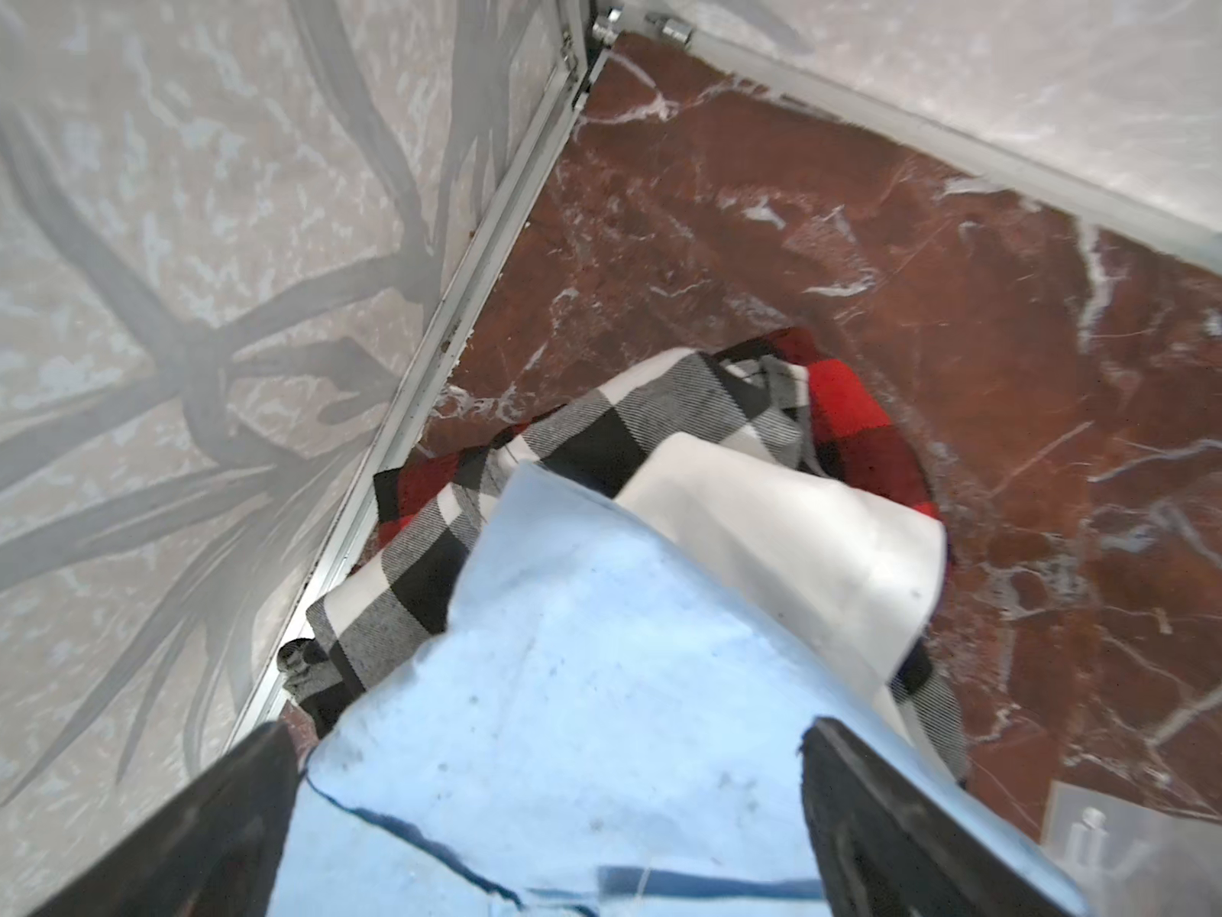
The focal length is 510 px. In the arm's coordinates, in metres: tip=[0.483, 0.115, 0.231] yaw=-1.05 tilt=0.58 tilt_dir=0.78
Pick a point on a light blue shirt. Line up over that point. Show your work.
Light blue shirt: pixel (573, 675)
Going straight down, the gripper lands at: (575, 667)
Error right in the picture: about -0.001 m
Error up in the picture: about -0.003 m
Picture right, in the arm's axes = (cos(yaw), sin(yaw)) = (cos(-1.05), sin(-1.05)) = (0.498, -0.867)
Picture up, in the arm's axes = (-sin(yaw), cos(yaw)) = (0.867, 0.498)
Move = error right * picture right + error up * picture up = -0.001 * (0.498, -0.867) + (-0.003) * (0.867, 0.498) = (-0.003, -0.001) m
New position = tip + move = (0.483, 0.115) + (-0.003, -0.001) = (0.480, 0.114) m
Length of the move = sqrt((-0.003)^2 + (-0.001)^2) = 0.003 m
Lined up before moving (within 0.02 m)? 0.003 < 0.02, so yes
